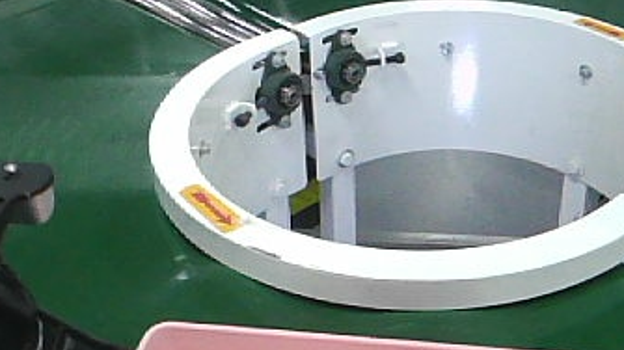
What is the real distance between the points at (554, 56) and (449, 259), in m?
0.54
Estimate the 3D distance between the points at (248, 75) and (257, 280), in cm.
39.1
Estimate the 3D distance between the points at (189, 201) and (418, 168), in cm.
151.9
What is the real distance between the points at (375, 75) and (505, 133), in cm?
21.3
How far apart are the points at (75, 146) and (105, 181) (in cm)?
10.1
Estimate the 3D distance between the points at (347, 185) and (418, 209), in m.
0.92
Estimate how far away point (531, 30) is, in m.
1.26
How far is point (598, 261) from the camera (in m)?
0.80
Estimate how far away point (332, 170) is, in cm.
130.9
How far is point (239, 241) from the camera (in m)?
0.81
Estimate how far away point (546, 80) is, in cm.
127.4
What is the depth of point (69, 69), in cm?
120.1
